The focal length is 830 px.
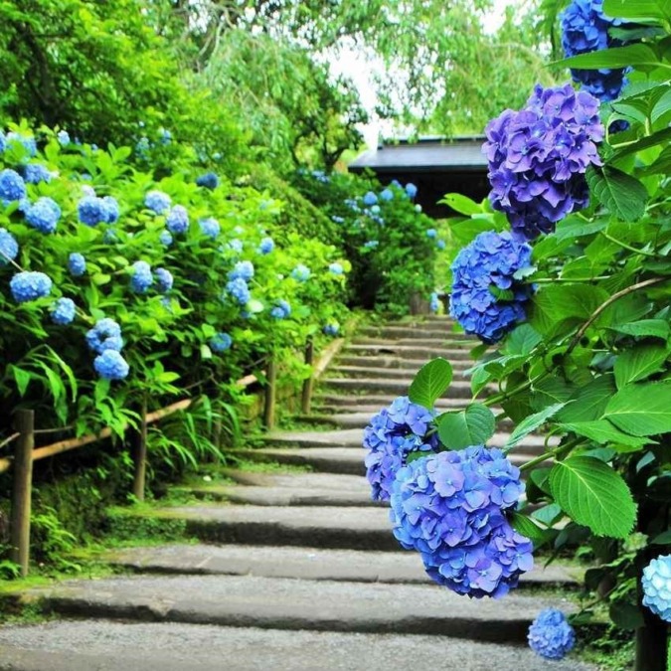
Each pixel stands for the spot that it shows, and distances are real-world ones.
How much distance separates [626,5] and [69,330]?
8.60 ft

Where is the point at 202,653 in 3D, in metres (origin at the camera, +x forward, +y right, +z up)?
(2.54, -0.41, -0.98)

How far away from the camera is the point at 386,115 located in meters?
10.1

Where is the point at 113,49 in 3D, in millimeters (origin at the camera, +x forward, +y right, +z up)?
(4406, -1180, 1524)

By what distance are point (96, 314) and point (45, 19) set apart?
214 centimetres

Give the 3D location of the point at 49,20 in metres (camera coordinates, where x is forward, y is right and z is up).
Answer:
(4.35, -1.50, 1.66)

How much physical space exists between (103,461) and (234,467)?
1218 millimetres

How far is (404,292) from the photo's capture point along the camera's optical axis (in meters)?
9.76

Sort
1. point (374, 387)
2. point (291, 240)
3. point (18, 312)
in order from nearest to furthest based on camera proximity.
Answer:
point (18, 312), point (291, 240), point (374, 387)

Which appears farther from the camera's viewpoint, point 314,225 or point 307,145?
point 307,145

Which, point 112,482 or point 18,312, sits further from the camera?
point 112,482

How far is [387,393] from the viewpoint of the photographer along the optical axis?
698 centimetres

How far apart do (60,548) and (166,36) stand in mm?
6283

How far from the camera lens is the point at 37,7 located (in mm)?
4293

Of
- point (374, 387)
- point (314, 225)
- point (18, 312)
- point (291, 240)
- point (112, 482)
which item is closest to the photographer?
point (18, 312)

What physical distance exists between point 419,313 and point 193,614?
24.5ft

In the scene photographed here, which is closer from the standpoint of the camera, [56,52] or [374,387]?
[56,52]

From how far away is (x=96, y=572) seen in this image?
3209mm

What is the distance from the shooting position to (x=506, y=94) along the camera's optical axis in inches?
327

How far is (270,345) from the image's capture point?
472cm

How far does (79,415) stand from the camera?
3137 mm

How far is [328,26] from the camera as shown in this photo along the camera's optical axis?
8719 millimetres

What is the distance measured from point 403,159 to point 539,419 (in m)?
12.1
